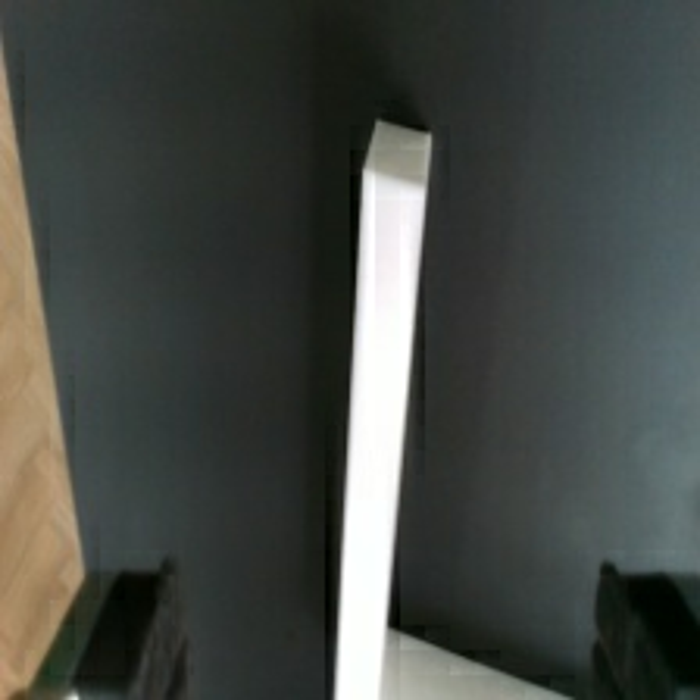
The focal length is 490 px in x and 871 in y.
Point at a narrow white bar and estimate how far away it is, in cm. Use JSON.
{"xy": [395, 179], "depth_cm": 15.8}
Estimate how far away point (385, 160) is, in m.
0.164
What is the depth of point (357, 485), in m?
0.195
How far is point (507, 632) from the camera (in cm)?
24.7
